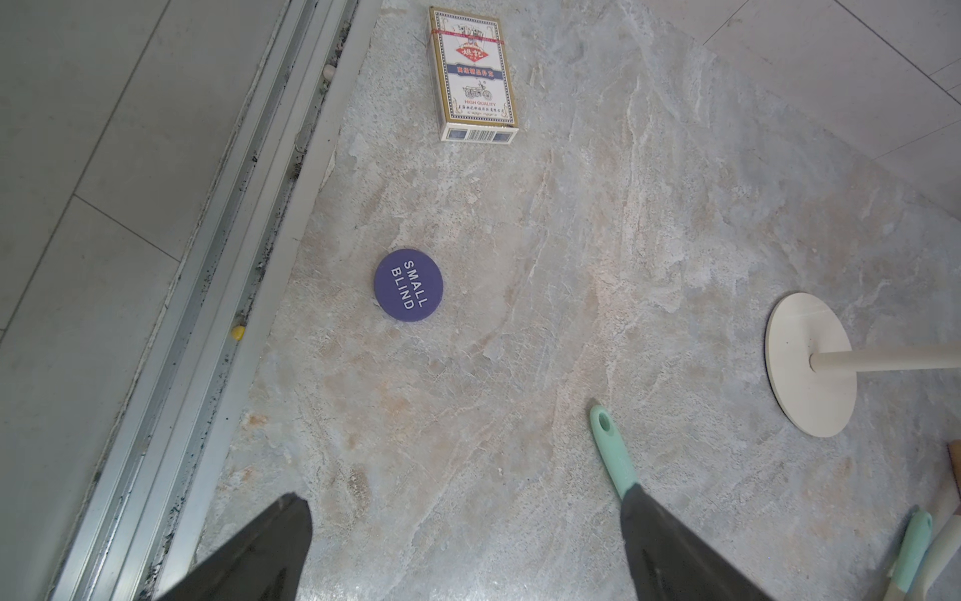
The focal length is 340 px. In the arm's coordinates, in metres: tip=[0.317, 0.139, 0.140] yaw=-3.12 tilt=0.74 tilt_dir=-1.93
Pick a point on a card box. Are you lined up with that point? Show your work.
Card box: at (471, 73)
Where the gripper would land if it went straight down: (403, 441)
Error right in the picture ≈ 0.037 m
Error up in the picture ≈ 0.249 m
Picture right, in the arm's axes = (cos(yaw), sin(yaw)) = (cos(-3.12), sin(-3.12)) = (-1.000, -0.022)
Picture up, in the arm's axes = (-sin(yaw), cos(yaw)) = (0.022, -1.000)
Move = error right × picture right + error up × picture up = 0.037 × (-1.000, -0.022) + 0.249 × (0.022, -1.000) = (-0.032, -0.250) m
Target = tip + move = (0.317, 0.139) + (-0.032, -0.250) = (0.285, -0.111) m
Distance to move = √((-0.032)² + (-0.250)²) = 0.252 m
Lined up (within 0.02 m)? 0.252 ≥ 0.02, so no
